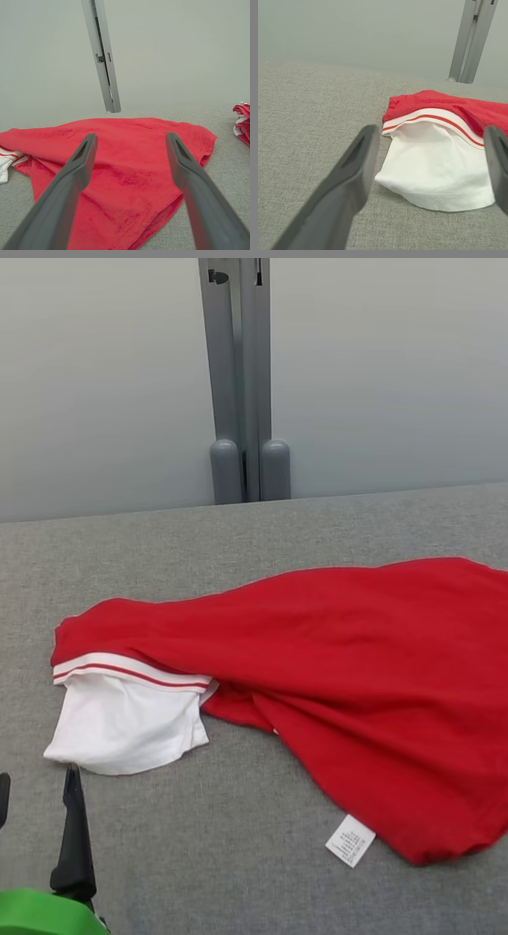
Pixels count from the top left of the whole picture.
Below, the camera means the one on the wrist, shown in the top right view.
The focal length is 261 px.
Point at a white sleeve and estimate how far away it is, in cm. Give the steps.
Location: (434, 171)
Edge pixels: (432, 210), (443, 109)
Span in the image = √((443 - 432)² + (210 - 109)²) = 102 px
Real span ≈ 9.5 cm
Distance from the camera = focal length × real span / span in the image = 261 × 9.5 / 102 = 24.3 cm
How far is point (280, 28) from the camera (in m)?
0.696
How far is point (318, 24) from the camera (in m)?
0.694
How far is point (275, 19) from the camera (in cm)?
68.2
